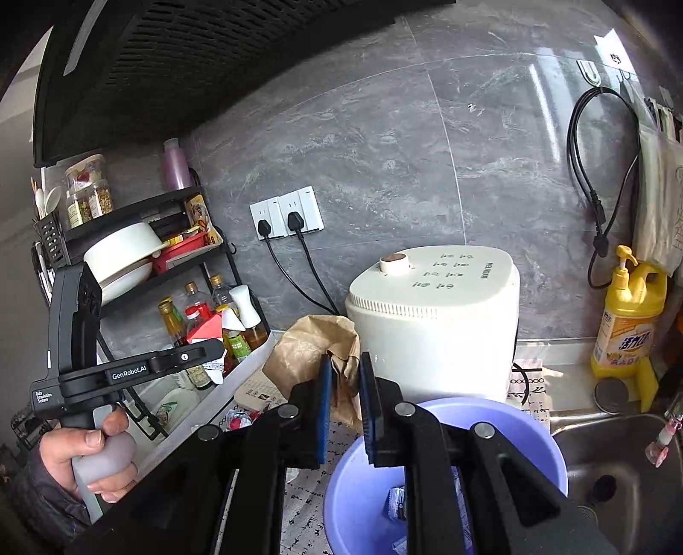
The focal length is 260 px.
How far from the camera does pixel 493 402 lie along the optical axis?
203mm

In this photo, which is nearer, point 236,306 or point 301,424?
point 301,424

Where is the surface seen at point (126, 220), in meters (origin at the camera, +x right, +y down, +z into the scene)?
(-0.506, -0.169, 0.447)

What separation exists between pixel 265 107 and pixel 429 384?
1.869 feet

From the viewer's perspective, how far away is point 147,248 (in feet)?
1.287

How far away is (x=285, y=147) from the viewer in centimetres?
45.8

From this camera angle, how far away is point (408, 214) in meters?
0.420

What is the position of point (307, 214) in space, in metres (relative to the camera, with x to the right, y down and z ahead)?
(-0.065, -0.151, 0.493)

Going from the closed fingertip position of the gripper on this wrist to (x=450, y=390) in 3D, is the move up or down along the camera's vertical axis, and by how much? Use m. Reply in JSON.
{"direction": "down", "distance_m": 0.064}

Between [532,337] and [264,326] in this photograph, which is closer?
[532,337]

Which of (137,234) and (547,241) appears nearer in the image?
(547,241)

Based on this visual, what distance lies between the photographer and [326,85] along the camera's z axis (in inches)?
14.35

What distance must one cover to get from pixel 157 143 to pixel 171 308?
19.72 inches

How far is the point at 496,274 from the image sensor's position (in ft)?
0.805

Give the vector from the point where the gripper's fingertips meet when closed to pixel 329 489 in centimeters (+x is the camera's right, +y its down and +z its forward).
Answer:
(-1.1, 12.2, 3.9)

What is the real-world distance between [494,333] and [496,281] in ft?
0.180

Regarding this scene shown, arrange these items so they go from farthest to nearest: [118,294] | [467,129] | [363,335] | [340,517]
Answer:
[118,294] > [467,129] > [363,335] > [340,517]

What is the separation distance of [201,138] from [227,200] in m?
0.203

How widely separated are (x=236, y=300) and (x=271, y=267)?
0.120 meters

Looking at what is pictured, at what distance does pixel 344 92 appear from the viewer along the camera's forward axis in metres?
0.361

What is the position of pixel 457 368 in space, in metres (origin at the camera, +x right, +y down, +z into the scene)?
(0.112, 0.072, 0.228)

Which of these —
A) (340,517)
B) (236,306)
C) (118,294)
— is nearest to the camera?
(340,517)

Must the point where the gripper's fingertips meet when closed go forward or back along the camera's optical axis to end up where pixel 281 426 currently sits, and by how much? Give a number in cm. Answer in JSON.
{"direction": "back", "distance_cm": 6.0}

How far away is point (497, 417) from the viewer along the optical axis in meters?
0.195

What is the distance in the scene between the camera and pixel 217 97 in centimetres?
42.7

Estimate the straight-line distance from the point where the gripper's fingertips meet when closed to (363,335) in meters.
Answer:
0.160

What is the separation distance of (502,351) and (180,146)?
872 millimetres
